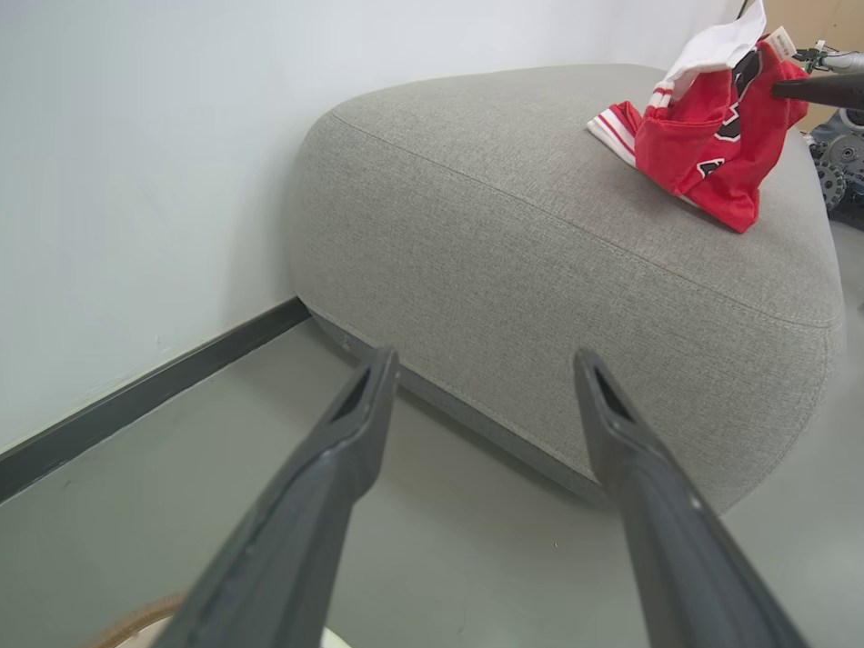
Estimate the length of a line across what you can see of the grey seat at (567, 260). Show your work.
True size ≈ 50.1 cm
Edge pixels: (301, 144), (832, 376)
Apparent size = √((832 - 301)² + (376 - 144)²) = 579 px
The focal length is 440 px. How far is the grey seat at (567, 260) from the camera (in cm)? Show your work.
Distance from the camera = focal length × true size / apparent size = 440 × 50.1 / 579 = 38.1 cm
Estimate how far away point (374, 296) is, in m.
0.439
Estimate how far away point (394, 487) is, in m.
0.480
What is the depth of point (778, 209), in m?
0.401
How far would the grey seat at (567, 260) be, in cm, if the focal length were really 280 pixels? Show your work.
Distance from the camera = focal length × true size / apparent size = 280 × 50.1 / 579 = 24.2 cm
